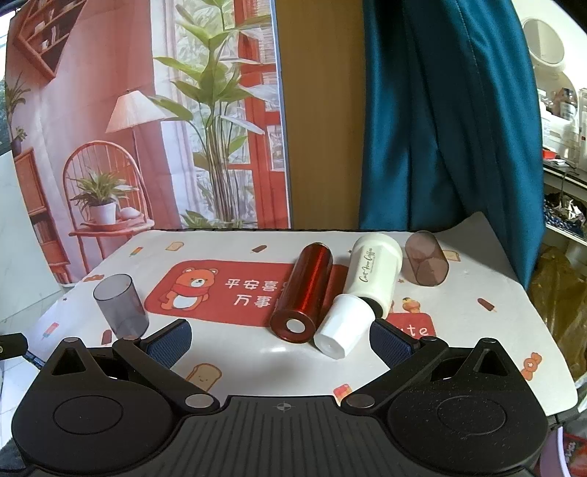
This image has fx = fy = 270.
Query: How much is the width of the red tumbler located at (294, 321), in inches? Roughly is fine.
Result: 2 inches
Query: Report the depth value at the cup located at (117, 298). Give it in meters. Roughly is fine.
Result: 0.32 meters
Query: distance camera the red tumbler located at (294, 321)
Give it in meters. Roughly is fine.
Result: 0.34 meters
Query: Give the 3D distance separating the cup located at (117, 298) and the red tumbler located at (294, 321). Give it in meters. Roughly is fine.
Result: 0.25 meters
